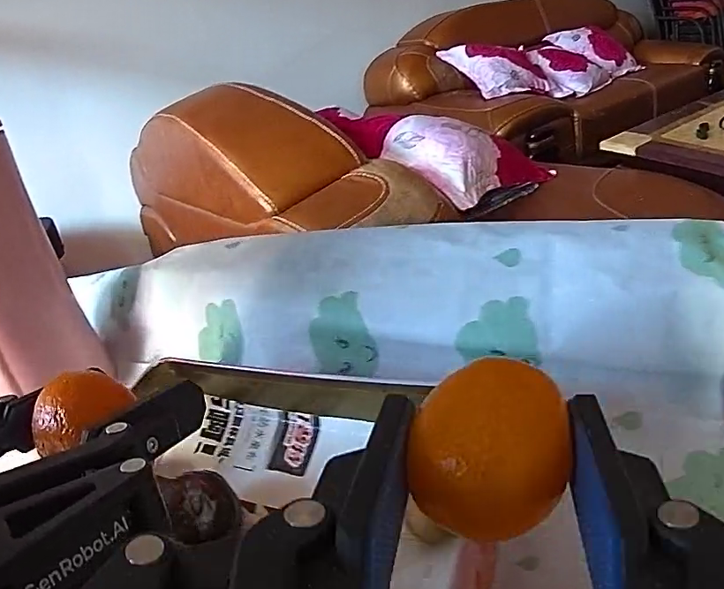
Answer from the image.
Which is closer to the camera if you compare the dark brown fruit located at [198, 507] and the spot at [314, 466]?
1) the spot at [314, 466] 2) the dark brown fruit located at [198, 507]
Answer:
2) the dark brown fruit located at [198, 507]
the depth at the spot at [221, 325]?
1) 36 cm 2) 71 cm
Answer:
1) 36 cm
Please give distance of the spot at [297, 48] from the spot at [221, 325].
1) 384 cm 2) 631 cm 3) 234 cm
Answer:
3) 234 cm
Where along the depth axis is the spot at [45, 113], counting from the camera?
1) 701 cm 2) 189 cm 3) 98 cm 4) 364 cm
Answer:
2) 189 cm
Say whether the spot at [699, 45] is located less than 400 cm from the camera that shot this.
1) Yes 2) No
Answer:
1) Yes
